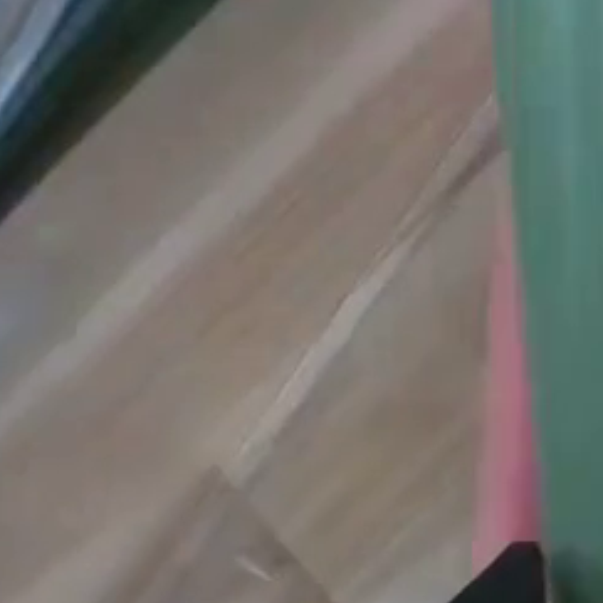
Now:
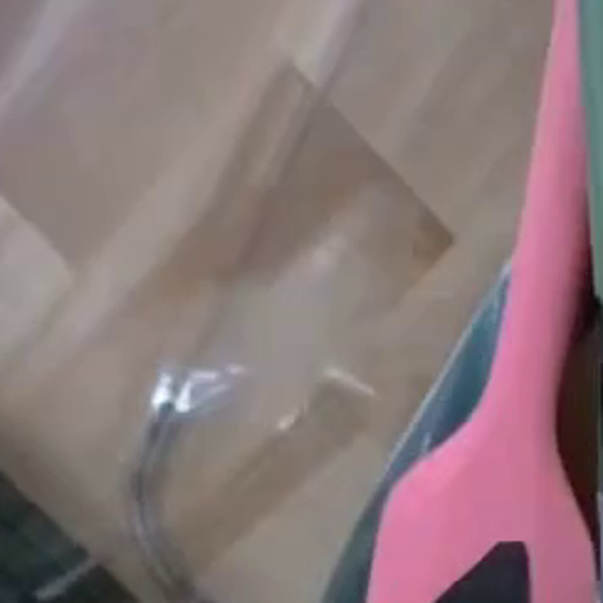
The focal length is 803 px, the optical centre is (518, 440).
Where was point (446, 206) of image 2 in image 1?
[341, 593]
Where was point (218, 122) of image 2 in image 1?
[146, 508]
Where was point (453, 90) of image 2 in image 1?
[353, 505]
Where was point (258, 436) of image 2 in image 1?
out of view
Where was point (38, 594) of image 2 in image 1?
out of view
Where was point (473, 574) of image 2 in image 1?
on the gripper
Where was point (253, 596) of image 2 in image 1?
out of view
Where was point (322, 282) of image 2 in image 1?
out of view
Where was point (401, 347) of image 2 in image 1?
out of view
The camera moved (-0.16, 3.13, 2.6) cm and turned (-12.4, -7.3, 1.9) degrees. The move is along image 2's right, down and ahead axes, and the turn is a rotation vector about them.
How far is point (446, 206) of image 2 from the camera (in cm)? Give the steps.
In image 1: (341, 593)
Lens distortion: small
Corrected for the turn = (341, 593) rotated by (12.4, 7.3, -1.9) degrees = (451, 420)
Parallax in y = 420 - 206 = 214 px
Pixels from centre = 420 - 440 = -20 px
Depth = (focal length * move down - pixels from centre * move ahead) / parallax = (803 * 3.13 - (-20) * 2.6) / 214 = (2513.39 - (-52)) / 214 = 2565.39 / 214 = 12.0 cm
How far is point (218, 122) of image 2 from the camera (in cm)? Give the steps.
In image 1: (146, 508)
Lens distortion: small
Corrected for the turn = (146, 508) rotated by (12.4, 7.3, -1.9) degrees = (263, 344)
Parallax in y = 344 - 122 = 222 px
Pixels from centre = 344 - 440 = -96 px
Depth = (focal length * move down - pixels from centre * move ahead) / parallax = (803 * 3.13 - (-96) * 2.6) / 222 = (2513.39 - (-249.6)) / 222 = 2762.99 / 222 = 12.4 cm
